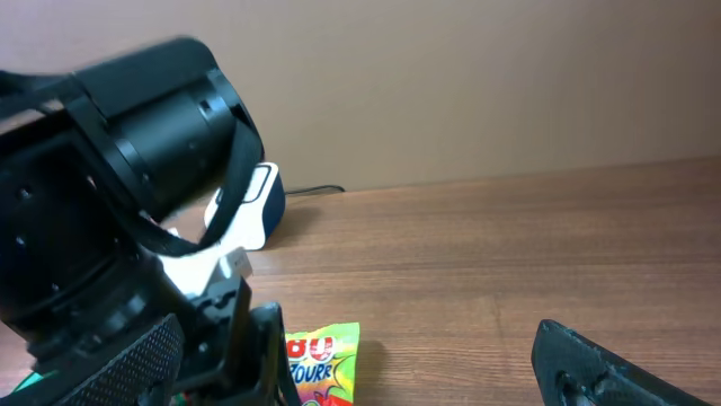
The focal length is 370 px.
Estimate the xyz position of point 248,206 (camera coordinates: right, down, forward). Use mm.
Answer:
(-149, 7, 500)

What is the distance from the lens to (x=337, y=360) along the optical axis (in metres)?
0.29

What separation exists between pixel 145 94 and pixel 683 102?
26.67 inches

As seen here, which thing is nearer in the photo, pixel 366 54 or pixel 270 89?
pixel 366 54

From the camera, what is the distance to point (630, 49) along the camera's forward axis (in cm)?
49.7

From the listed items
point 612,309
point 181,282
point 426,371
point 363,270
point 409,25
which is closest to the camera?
point 181,282

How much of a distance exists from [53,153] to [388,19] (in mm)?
479

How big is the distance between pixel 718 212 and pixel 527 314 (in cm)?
29.9

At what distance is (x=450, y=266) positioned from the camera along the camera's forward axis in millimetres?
415

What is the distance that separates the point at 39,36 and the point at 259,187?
0.44m

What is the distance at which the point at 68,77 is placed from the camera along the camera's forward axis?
0.406ft

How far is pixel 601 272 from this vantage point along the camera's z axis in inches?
14.49

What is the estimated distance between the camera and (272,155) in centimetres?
63.5

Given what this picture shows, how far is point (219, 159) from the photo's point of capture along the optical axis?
0.15 m

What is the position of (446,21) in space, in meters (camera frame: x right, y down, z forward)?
(0.125, -0.250, 0.507)

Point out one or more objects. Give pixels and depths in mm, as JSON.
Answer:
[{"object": "bag", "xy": [328, 350], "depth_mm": 300}]

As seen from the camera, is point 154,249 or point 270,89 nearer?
point 154,249

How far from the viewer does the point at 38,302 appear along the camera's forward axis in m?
0.13
